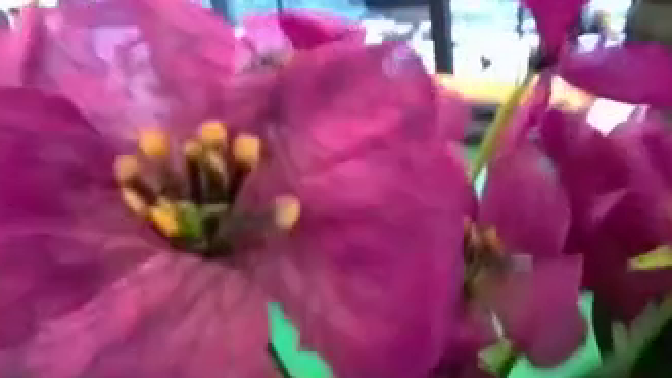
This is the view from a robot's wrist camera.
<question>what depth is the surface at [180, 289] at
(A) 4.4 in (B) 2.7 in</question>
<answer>(B)</answer>
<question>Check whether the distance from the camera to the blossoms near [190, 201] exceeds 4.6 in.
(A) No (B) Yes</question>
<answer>(A)</answer>
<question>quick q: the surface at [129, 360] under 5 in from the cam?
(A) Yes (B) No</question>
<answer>(A)</answer>
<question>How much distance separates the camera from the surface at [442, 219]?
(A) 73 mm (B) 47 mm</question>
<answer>(A)</answer>
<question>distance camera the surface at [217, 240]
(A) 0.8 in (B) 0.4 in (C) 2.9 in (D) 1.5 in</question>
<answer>(C)</answer>
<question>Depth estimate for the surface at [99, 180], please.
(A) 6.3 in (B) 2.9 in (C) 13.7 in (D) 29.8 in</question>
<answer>(B)</answer>
